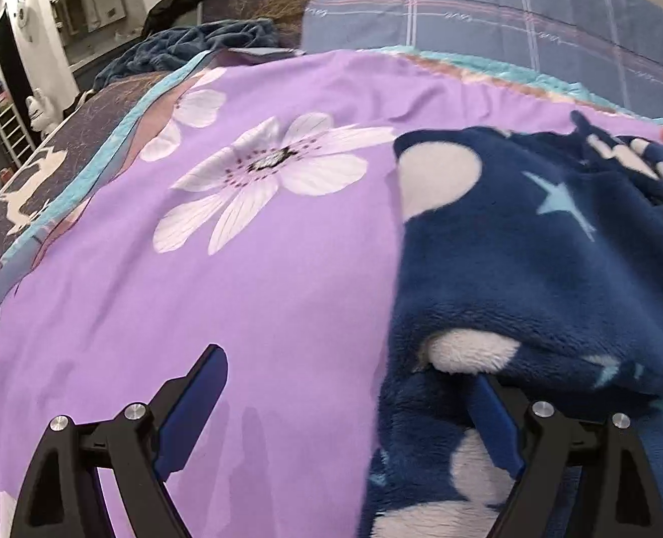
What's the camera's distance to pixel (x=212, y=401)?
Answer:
around 96 mm
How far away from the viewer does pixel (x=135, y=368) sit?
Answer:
around 158 mm
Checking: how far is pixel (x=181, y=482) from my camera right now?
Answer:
around 105 mm
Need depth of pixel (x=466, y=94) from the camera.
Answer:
around 450 mm
